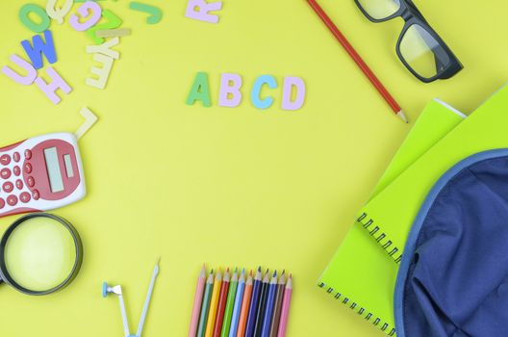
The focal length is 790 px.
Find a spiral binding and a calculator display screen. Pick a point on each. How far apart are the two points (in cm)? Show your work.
Spiral binding: pixel (380, 237), depth ≈ 59.9 cm
Calculator display screen: pixel (53, 169), depth ≈ 65.0 cm
Offset in the image plane ≈ 26.6 cm
Depth offset = 65.0 - 59.9 = 5.1 cm
Distance = √(offset in the image plane² + depth offset²) = √(26.6² + 5.1²) = 27.1 cm
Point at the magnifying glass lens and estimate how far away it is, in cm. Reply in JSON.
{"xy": [39, 254], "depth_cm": 63.4}
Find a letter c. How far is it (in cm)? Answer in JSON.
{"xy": [258, 91], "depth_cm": 64.4}
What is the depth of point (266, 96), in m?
0.645
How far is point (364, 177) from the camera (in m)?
0.630
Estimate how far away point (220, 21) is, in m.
0.653
